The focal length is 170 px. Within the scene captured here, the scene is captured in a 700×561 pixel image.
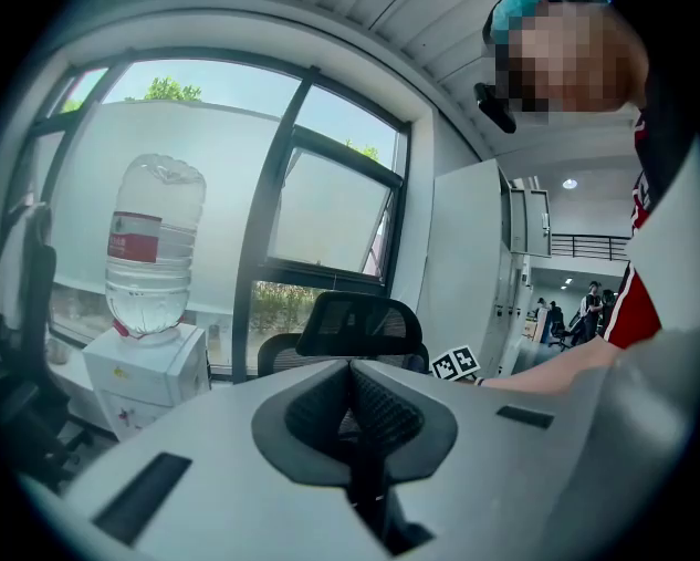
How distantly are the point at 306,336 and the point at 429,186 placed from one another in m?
1.26

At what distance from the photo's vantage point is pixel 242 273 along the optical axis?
2.609ft

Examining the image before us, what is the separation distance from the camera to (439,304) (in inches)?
36.10

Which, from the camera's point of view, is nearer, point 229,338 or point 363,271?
point 229,338

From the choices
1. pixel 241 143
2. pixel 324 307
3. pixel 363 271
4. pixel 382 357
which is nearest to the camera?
pixel 324 307

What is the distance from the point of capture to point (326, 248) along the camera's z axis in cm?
125.8

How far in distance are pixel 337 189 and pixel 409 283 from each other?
86.4cm

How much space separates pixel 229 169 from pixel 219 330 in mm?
958

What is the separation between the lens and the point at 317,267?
1055 millimetres

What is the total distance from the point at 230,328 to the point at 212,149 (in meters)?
1.08

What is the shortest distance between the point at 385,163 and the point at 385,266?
924mm

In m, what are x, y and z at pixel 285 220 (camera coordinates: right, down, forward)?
(-0.437, -0.408, 1.062)

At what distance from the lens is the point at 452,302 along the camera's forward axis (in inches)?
33.27

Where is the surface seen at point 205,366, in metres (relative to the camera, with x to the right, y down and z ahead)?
(-0.568, 0.343, 0.493)

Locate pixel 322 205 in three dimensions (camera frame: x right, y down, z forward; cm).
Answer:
(-19.9, -54.4, 113.7)

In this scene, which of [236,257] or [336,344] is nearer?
[336,344]

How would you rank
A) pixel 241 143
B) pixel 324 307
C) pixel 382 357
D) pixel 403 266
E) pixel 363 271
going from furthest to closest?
pixel 363 271, pixel 403 266, pixel 241 143, pixel 382 357, pixel 324 307

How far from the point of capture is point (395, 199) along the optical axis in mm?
1278

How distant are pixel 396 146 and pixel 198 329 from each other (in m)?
1.96

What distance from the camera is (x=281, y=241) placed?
42.89 inches

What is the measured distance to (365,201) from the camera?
1.28 m

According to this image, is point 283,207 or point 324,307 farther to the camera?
point 283,207

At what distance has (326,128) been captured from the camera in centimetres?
98.3
